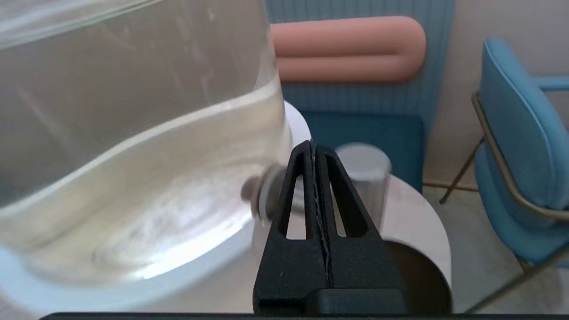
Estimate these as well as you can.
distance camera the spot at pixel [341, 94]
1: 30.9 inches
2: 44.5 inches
2
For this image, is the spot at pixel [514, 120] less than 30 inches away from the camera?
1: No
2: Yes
2
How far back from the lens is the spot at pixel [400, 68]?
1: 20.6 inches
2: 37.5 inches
2
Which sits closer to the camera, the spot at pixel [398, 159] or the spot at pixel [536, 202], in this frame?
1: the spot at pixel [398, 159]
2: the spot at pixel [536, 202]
2
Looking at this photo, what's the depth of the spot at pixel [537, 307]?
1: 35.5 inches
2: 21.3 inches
1
